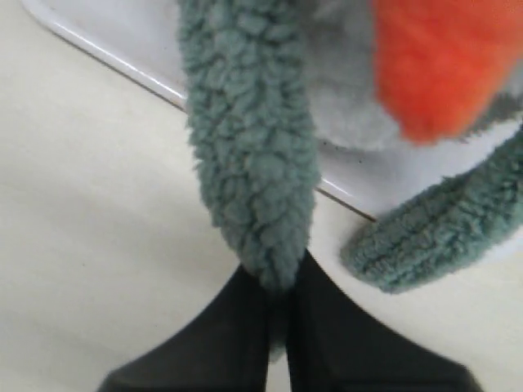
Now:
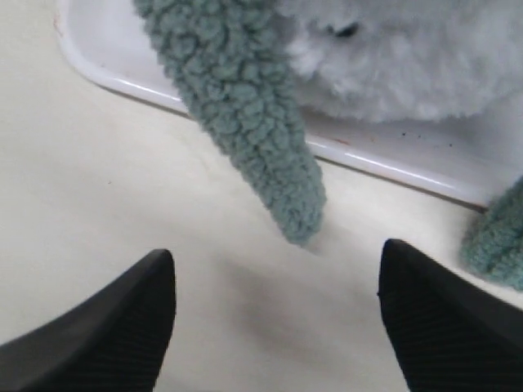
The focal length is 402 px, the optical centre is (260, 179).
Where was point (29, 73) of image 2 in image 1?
out of view
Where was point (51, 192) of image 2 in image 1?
[23, 282]
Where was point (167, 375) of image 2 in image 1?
out of view
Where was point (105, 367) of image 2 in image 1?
on the gripper
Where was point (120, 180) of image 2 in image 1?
[101, 266]
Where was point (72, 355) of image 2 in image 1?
on the gripper
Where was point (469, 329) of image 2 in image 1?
on the gripper
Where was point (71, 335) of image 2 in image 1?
on the gripper
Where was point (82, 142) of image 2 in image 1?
[57, 228]
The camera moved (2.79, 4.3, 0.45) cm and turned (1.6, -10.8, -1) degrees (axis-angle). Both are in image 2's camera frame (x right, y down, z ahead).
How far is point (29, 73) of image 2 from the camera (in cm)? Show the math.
Same point in image 1: out of view, so can't triangulate
Depth by eye ≈ 19.4 cm
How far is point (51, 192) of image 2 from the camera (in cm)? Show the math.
Same point in image 1: (23, 282)
Lens distortion: small
With the camera's turn undone = (23, 282) rotated by (-1.6, 10.8, 1) degrees = (113, 281)
Shift in y = 281 − 192 = 89 px
Pixels from centre = 281 − 179 = 102 px
Depth = (focal length × move down − pixels from centre × move ahead) / shift = (402 × 4.3 − 102 × 0.45) / 89 = (1728.6 − 45.9) / 89 = 1682.7 / 89 = 18.9 cm
